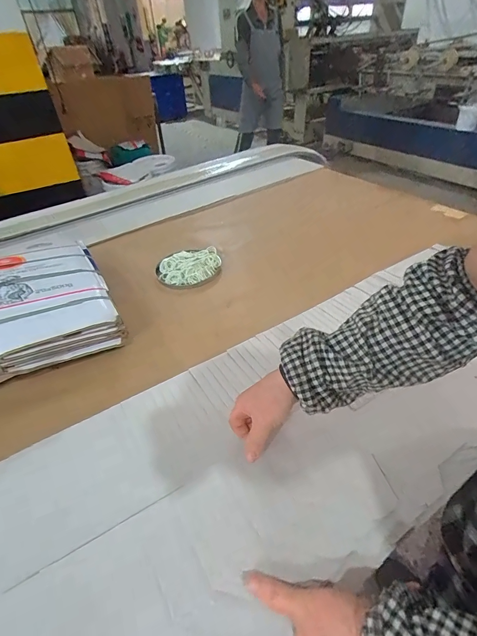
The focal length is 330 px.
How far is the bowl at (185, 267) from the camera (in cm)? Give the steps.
Opposite edges: (155, 274), (222, 263)
True span: about 17.3 cm
Span in the image = sqrt((222 - 155)^2 + (274 - 263)^2) = 68 px
Distance from the camera = focal length * true span / span in the image = 330 * 17.3 / 68 = 84.0 cm
